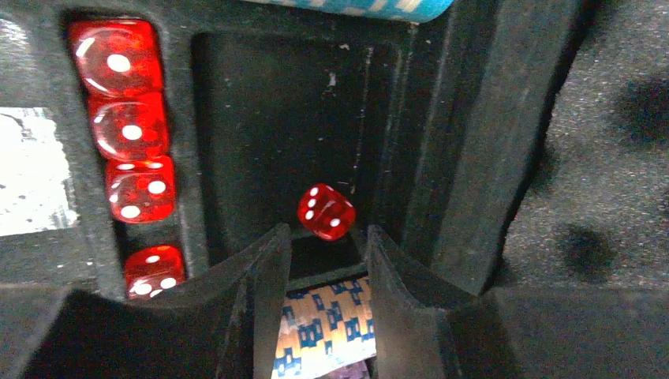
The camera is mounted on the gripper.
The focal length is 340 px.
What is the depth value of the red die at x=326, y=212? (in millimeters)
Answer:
around 144 mm
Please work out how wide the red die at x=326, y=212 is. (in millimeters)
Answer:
around 24 mm
